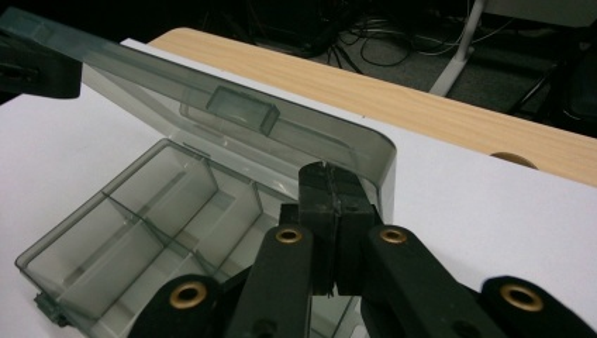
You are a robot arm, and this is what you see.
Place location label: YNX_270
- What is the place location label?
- The place location label is YNX_270.
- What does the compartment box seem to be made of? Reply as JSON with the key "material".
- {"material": "plastic"}
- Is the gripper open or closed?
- It looks closed.
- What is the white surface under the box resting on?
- The white surface is on top of a light wooden table.
- Work out how far the box at (141, 226) is from the camera's viewpoint.
- 8.2 in.
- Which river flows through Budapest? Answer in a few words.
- The Danube.
